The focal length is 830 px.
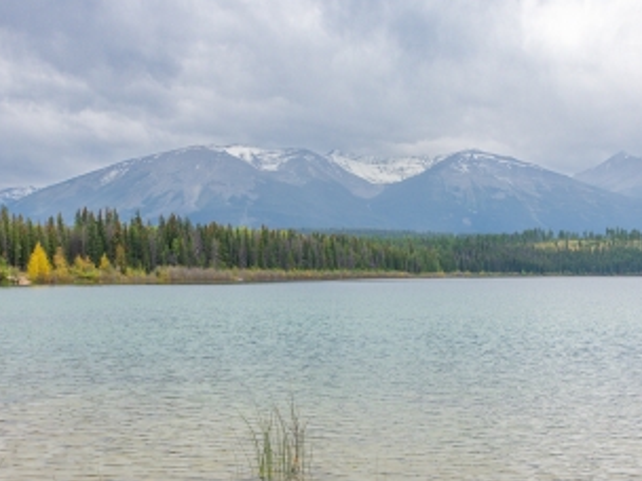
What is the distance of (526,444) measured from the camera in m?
21.5

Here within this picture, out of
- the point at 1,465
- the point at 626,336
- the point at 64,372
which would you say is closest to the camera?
the point at 1,465

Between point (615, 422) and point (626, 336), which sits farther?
point (626, 336)

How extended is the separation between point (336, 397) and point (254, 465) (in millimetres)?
10768

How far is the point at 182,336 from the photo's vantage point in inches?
2196

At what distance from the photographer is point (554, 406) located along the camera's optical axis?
90.7 feet

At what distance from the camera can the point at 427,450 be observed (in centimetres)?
2071

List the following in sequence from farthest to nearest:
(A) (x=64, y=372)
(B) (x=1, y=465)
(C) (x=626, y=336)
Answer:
(C) (x=626, y=336)
(A) (x=64, y=372)
(B) (x=1, y=465)

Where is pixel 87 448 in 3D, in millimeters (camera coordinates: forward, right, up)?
(20920, -5941, -5319)

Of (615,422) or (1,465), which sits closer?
(1,465)

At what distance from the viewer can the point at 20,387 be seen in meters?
32.4

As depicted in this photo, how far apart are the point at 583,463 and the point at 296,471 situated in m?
6.86

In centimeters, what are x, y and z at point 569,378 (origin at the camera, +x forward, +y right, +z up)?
(3457, 1052, -589)

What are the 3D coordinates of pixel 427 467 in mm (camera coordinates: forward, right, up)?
(18876, 2475, -5278)

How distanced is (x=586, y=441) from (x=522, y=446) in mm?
1938

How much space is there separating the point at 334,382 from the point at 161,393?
7.10 metres

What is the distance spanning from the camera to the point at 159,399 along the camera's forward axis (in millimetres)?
29051

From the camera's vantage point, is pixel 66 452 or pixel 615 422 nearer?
pixel 66 452

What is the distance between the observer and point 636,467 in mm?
18788

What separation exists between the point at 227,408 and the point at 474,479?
38.2 feet

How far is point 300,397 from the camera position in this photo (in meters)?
29.5

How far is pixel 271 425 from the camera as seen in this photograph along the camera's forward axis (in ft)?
75.7

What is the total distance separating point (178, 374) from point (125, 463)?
17150 mm
